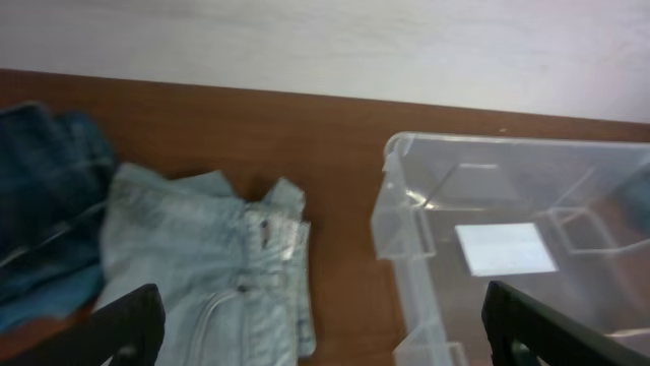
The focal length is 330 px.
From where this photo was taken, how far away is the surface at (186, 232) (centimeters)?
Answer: Maybe 34 cm.
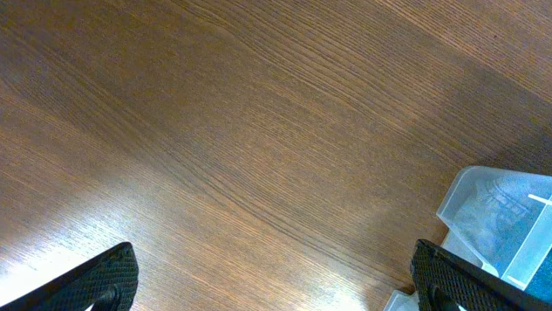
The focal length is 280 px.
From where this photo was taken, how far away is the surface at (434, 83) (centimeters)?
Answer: Maybe 30 cm.
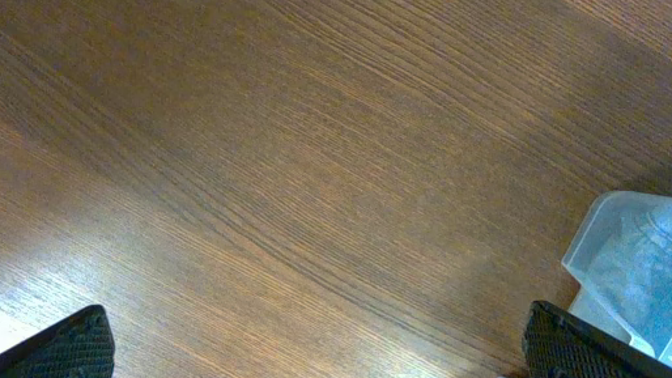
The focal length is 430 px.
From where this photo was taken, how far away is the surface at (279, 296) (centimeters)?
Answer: Maybe 34 cm.
